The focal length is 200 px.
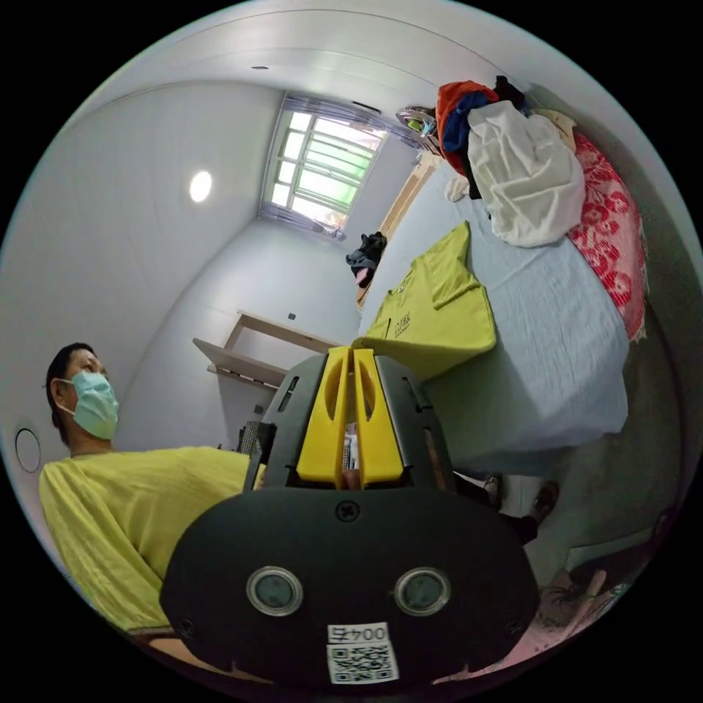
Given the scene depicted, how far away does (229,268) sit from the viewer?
363.0cm

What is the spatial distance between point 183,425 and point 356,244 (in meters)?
5.28

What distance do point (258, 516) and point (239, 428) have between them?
330.7cm

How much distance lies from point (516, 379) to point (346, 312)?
4.05 metres

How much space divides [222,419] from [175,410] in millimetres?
815

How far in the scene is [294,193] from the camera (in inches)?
155.65

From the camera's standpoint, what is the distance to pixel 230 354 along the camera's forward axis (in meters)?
2.09

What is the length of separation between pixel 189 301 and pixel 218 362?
5.761ft

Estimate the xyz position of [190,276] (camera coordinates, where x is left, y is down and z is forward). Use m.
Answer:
(3.181, -1.579, 3.070)

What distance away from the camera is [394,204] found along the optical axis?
3.15 m

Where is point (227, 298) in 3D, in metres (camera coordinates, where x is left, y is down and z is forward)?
(2.402, -1.123, 3.384)

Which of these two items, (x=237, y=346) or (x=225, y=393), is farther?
(x=237, y=346)

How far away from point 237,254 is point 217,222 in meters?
0.90

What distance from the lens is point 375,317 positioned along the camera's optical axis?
1201 mm

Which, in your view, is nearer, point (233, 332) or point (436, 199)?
point (436, 199)

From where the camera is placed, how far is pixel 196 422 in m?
2.46

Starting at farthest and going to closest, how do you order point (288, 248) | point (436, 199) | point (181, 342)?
point (288, 248) > point (181, 342) > point (436, 199)

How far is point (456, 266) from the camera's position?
57.6cm

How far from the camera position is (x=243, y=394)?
2915 millimetres

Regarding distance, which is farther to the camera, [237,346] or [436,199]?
[237,346]

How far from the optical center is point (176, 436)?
2.25 meters

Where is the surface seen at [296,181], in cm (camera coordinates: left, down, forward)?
(134.5, -413.5, 367.7)

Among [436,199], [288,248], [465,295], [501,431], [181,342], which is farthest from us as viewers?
[288,248]
